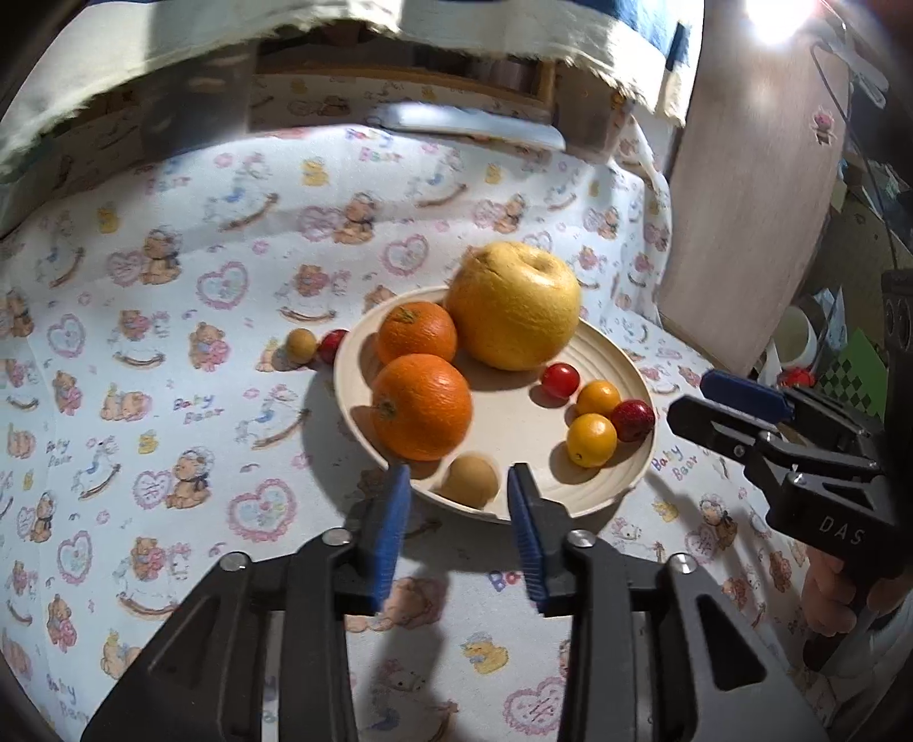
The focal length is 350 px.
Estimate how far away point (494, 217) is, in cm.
26.2
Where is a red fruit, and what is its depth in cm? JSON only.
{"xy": [632, 418], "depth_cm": 17.4}
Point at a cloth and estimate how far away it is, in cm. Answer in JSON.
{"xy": [185, 454], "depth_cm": 15.1}
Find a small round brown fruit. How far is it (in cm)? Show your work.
Location: (471, 483)
Edges: (447, 470), (497, 491)
Apparent span = √((497 − 447)² + (491 − 470)²) = 54 px
Actual span ≈ 2.3 cm
Depth = focal length × actual span ÷ apparent span = 350 × 2.3 ÷ 54 = 14.9 cm
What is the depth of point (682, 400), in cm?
12.8
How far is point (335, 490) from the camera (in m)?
0.157
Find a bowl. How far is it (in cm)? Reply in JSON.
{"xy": [518, 423], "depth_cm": 20.1}
